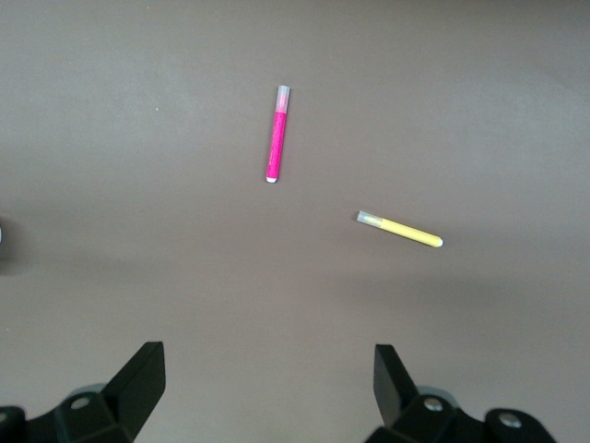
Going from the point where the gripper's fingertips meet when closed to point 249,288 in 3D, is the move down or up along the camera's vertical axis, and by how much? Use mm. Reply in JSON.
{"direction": "down", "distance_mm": 42}

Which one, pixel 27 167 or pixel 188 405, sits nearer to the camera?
pixel 27 167

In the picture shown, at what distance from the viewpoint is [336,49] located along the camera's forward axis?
490 millimetres

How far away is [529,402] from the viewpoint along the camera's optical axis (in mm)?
593

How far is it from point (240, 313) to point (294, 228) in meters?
0.163

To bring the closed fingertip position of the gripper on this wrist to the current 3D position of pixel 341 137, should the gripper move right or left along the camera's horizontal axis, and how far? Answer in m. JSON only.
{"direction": "right", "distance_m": 0.074}

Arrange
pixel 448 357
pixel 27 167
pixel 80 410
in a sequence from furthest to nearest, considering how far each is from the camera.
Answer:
pixel 448 357 → pixel 27 167 → pixel 80 410

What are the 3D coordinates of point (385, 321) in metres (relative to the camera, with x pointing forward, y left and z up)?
(0.567, -0.141, -0.157)

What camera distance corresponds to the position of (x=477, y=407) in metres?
0.595

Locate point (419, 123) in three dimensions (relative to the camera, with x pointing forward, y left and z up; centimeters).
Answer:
(50.8, -17.5, 14.2)

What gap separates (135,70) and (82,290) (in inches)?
13.61

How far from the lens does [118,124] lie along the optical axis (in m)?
0.511

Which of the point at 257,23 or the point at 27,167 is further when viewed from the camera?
the point at 27,167

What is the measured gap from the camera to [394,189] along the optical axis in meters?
0.526

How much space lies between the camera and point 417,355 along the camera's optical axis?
0.578 metres

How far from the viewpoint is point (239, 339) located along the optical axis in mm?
575

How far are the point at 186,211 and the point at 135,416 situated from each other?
43.5cm

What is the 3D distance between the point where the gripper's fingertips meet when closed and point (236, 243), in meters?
0.390

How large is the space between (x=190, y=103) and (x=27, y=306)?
41.9cm

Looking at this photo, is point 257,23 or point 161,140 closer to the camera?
point 257,23

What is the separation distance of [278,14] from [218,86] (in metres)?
0.126

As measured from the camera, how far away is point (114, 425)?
0.096 meters

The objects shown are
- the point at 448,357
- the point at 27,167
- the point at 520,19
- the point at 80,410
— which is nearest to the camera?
the point at 80,410

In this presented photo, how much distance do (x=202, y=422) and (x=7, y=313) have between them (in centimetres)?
36.3

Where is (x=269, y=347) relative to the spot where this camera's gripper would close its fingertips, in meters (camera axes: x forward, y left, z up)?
(0.414, 0.034, -0.142)

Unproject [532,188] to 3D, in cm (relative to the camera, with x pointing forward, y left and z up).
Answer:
(52.4, -34.9, 5.1)

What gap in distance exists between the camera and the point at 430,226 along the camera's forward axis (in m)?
0.537
